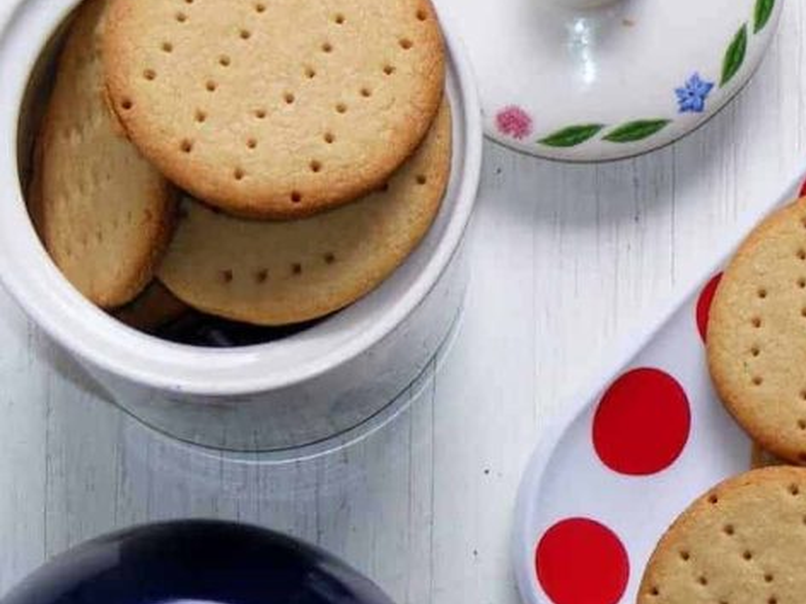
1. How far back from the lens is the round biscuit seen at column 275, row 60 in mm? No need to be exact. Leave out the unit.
583
